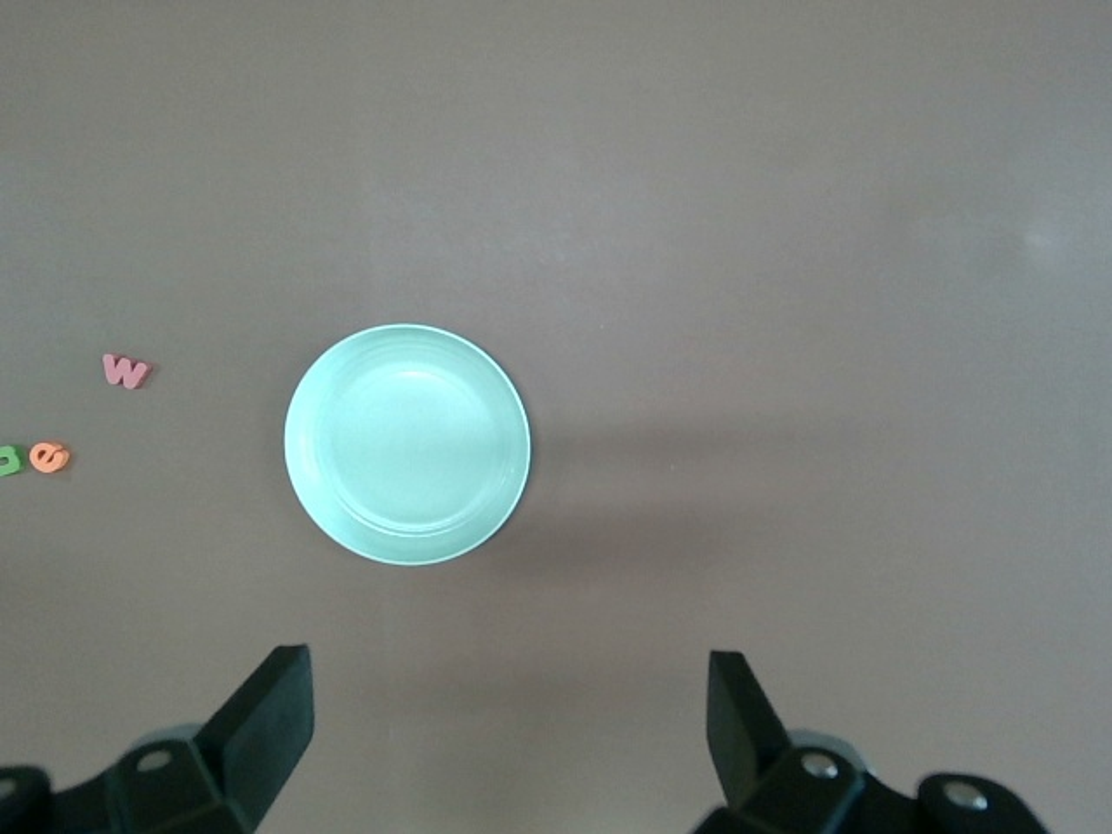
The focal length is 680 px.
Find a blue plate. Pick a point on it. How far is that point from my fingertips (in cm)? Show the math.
Where the fingertips would meet: at (516, 664), depth ~ 16.4 cm
Blue plate: at (407, 424), depth ~ 56.2 cm
Forward = object depth - fingertip depth = 56.2 - 16.4 = 39.8 cm
Right of the fingertips ~ -11.7 cm
Down from the fingertips ~ -5.5 cm
Total distance = sqrt(forward**2 + right**2 + down**2) = sqrt(39.8**2 + (-11.7)**2 + (-5.5)**2) = 41.8 cm
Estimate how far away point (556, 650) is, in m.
0.595
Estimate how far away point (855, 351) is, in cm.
56.1
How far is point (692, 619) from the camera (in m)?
0.591
